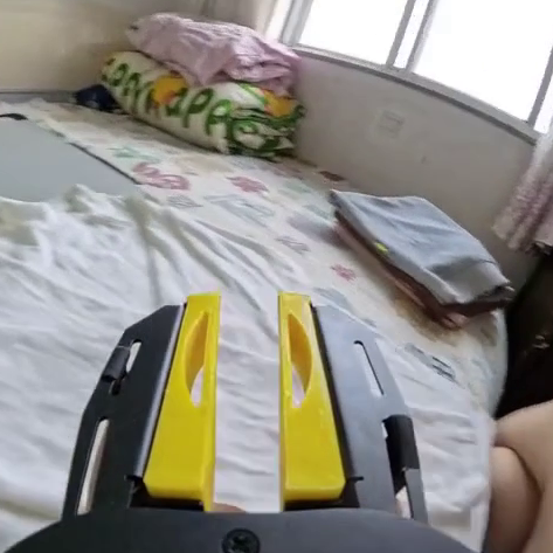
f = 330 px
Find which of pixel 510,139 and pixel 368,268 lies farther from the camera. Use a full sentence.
Of pixel 510,139 and pixel 368,268, the camera is farther from pixel 510,139.
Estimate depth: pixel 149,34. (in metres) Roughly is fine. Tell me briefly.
Pixel 149,34 lies at roughly 1.6 m from the camera.
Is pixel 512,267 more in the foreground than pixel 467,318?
No
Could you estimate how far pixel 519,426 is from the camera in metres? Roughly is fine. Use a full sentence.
The distance from the camera to pixel 519,426 comes out to 0.4 m.
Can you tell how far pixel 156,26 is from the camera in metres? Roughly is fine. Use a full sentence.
The estimated depth of pixel 156,26 from the camera is 1.6 m.
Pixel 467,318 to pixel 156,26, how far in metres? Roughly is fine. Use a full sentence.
Pixel 156,26 lies at a distance from pixel 467,318 of about 2.1 m.
